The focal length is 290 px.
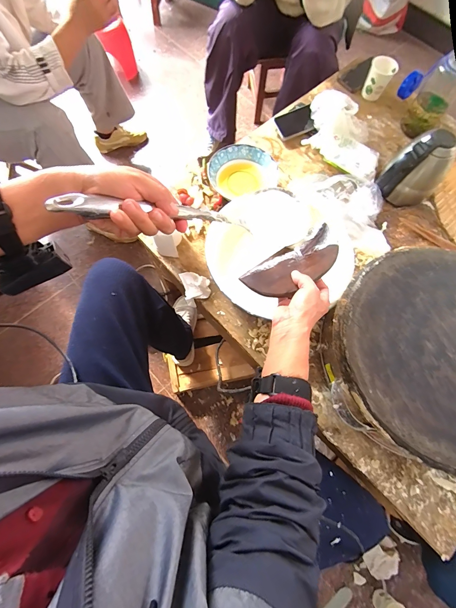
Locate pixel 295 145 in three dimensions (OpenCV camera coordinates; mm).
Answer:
(188, -441, 795)

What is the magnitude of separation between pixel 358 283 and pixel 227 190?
1.382 feet

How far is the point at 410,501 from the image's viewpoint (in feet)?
1.718

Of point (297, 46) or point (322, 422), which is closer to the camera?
point (322, 422)

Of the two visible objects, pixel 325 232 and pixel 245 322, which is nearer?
pixel 325 232

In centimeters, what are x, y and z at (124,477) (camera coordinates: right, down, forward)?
(-10.1, 16.9, 27.8)

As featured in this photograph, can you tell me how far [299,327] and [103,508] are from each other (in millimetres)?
273

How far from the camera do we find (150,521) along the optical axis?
230 millimetres

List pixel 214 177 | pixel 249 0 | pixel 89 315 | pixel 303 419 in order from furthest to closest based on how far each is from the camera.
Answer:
pixel 249 0
pixel 214 177
pixel 89 315
pixel 303 419

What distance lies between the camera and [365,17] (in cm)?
162.7

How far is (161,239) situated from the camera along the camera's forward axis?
83.4 centimetres

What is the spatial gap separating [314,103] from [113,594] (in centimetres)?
96.3

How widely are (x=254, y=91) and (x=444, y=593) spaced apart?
1996 millimetres

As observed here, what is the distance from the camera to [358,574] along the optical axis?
2.826ft

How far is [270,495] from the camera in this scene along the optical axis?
10.55 inches

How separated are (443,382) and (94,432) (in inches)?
19.58

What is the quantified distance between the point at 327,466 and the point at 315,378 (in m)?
0.205

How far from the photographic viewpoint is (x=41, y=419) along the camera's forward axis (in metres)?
0.237

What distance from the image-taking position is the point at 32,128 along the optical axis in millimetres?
759

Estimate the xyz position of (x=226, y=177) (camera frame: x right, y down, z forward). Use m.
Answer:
(-0.003, -0.330, 0.743)

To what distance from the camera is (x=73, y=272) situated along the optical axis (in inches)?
45.21

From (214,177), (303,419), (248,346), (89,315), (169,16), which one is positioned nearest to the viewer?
(303,419)
